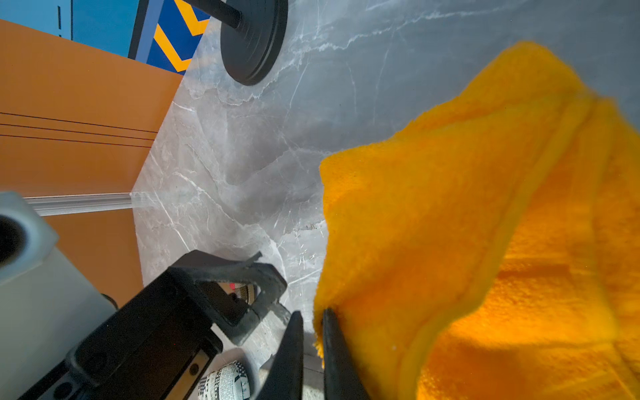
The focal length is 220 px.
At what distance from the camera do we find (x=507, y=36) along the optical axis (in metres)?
0.121

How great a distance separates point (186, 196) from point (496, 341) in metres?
0.482

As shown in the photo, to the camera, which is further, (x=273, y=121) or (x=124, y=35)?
(x=124, y=35)

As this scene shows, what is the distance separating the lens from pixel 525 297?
0.323 ft

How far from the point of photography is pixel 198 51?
0.370 metres

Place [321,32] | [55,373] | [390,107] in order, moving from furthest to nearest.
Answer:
[321,32] > [390,107] > [55,373]

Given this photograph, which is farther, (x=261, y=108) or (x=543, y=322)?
(x=261, y=108)

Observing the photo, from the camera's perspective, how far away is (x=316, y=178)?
0.708 ft

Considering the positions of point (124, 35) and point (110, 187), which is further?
point (110, 187)

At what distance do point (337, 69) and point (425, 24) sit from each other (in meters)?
0.071

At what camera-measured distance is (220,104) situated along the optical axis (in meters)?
0.331

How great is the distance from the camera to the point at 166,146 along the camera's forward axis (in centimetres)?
50.8

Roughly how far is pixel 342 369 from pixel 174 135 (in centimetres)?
52.4

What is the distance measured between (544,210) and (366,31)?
0.520 feet

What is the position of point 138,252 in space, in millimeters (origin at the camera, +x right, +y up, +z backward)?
(-617, -188, -789)

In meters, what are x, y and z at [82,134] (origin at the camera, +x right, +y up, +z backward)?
(-0.516, 0.126, -0.499)

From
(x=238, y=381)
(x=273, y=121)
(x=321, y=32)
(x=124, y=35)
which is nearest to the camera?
(x=321, y=32)

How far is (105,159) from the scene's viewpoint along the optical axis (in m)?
0.601

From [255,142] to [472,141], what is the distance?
9.09 inches

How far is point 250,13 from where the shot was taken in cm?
24.2

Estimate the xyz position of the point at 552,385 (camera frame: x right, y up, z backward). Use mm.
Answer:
(103, -76, -96)

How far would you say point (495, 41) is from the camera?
124 mm

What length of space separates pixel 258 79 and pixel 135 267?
2.691 feet
